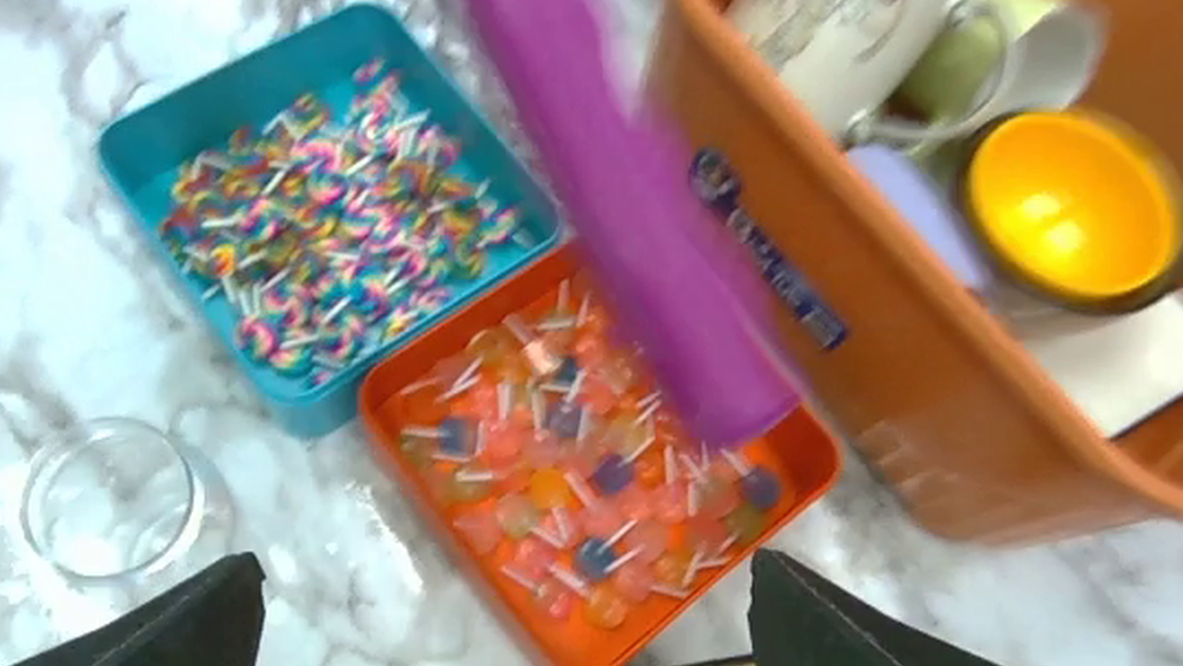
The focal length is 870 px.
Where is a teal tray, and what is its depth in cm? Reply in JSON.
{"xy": [159, 137], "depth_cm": 46.2}
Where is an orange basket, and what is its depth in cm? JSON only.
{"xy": [959, 420], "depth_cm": 38.9}
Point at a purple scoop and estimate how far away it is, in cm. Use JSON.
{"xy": [680, 291], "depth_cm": 16.4}
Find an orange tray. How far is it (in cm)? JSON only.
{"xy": [799, 449], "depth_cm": 46.9}
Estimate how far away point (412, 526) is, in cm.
45.3
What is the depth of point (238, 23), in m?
0.53
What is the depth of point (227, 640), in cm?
13.2
